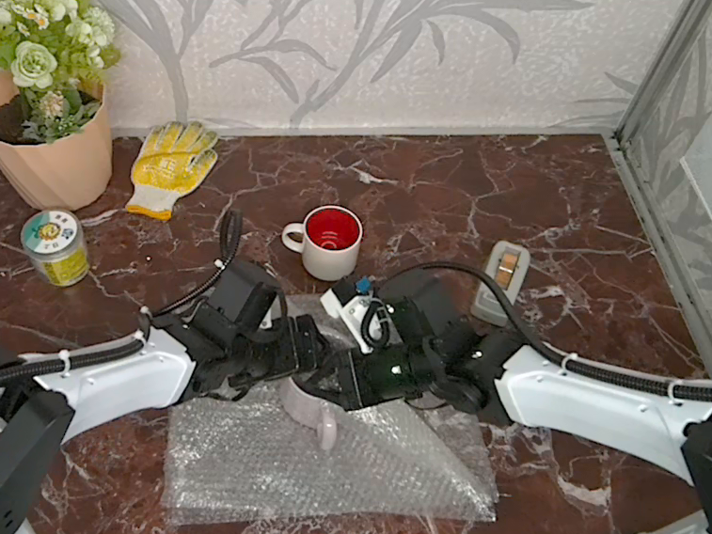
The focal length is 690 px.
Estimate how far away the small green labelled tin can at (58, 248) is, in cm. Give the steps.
True size ~ 12.1 cm
Opposite edges: (40, 211), (77, 285)
Size in pixels = sqrt((77 - 40)**2 + (285 - 211)**2) = 83 px
Distance = focal length * true size / size in pixels = 690 * 12.1 / 83 = 100.6 cm
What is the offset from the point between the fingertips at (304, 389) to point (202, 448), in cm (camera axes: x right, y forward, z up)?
-12.5, 2.8, -8.2
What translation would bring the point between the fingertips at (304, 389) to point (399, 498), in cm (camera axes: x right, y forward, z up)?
11.3, -0.8, -12.8
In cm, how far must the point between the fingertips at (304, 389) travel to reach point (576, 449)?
36.2
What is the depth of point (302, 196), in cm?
114.3
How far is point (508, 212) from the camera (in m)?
1.120
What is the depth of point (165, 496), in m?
0.835
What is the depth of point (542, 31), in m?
1.118
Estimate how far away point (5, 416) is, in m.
0.509
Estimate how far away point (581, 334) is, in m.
0.984
